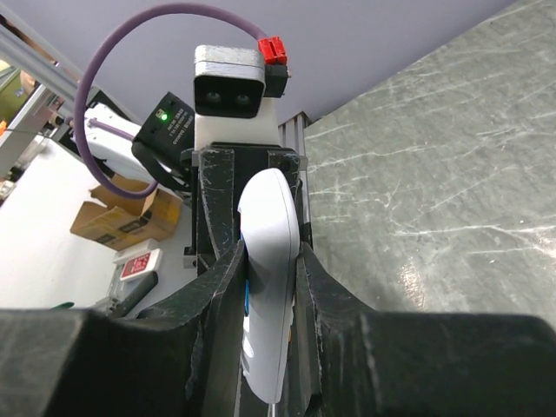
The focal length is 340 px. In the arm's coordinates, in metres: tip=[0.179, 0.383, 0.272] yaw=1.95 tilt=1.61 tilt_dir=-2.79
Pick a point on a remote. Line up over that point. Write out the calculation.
Remote: at (270, 296)
Going straight down, the gripper lands at: (272, 249)
Offset right in the picture: about -0.005 m
Offset up in the picture: about -0.020 m
Picture right, in the arm's axes = (cos(yaw), sin(yaw)) = (cos(1.95), sin(1.95)) = (-0.370, 0.929)
Picture up, in the arm's axes = (-sin(yaw), cos(yaw)) = (-0.929, -0.370)
Move = offset right * picture right + offset up * picture up = -0.005 * (-0.370, 0.929) + (-0.020) * (-0.929, -0.370) = (0.020, 0.003) m
New position = tip + move = (0.179, 0.383) + (0.020, 0.003) = (0.199, 0.386) m
Length of the move = sqrt(0.020^2 + 0.003^2) = 0.02022 m
Lined up to begin with (within 0.02 m)? 0.02022 >= 0.02, so no
